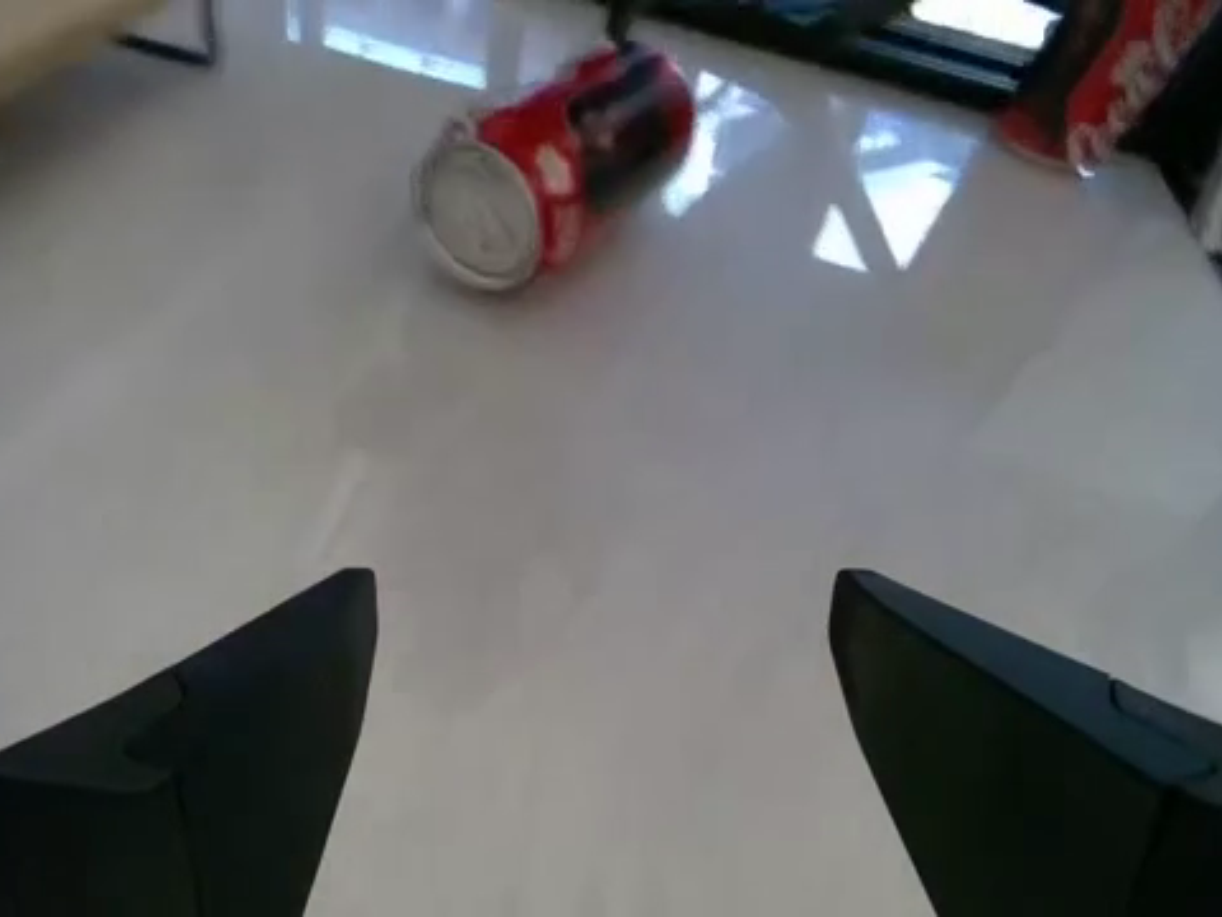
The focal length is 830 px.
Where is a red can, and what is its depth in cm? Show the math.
Pixel: (540, 164)
Opposite edges: (525, 95), (591, 236)
Span in the image = √((591 - 525)² + (236 - 95)²) = 156 px
Physical span ≈ 5.2 cm
Distance from the camera = focal length · physical span / span in the image = 830 · 5.2 / 156 = 27.7 cm
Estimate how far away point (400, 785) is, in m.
0.19
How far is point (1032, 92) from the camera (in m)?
0.47
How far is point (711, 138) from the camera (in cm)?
44.0
